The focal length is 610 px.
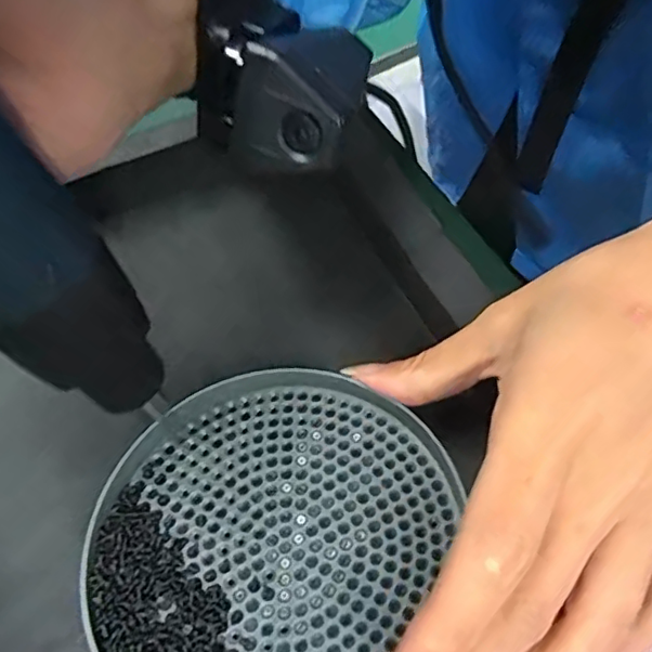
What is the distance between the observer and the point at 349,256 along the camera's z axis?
257 mm

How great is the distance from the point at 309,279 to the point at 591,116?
29.5 cm

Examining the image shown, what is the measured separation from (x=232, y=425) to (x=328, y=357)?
1.94 inches

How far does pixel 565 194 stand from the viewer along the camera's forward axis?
1.583 feet

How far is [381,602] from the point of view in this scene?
0.178 meters

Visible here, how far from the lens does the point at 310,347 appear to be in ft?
0.799

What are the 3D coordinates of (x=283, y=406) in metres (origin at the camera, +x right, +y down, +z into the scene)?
(-0.015, 0.029, 0.215)

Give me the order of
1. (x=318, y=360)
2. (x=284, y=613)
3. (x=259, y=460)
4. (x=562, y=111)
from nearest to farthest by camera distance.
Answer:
(x=284, y=613) → (x=259, y=460) → (x=318, y=360) → (x=562, y=111)

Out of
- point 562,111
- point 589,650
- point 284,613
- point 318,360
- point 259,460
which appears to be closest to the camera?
point 589,650

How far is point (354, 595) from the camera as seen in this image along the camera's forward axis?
0.179 m

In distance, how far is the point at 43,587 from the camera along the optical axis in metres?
0.194

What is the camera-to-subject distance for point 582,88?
1.379ft

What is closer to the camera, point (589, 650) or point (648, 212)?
point (589, 650)

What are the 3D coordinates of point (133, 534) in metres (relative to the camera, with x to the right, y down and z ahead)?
(-0.060, 0.065, 0.191)

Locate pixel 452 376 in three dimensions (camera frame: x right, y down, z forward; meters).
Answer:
(0.040, 0.016, 0.187)

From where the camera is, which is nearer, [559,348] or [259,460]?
[559,348]

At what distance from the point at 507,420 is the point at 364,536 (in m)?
0.070

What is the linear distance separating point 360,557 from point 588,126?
377mm

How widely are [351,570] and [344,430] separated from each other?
0.046m

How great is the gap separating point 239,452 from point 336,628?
65 mm

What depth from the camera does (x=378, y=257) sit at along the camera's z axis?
25.5 centimetres

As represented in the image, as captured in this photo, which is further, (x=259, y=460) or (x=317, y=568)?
(x=259, y=460)

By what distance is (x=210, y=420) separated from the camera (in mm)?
214
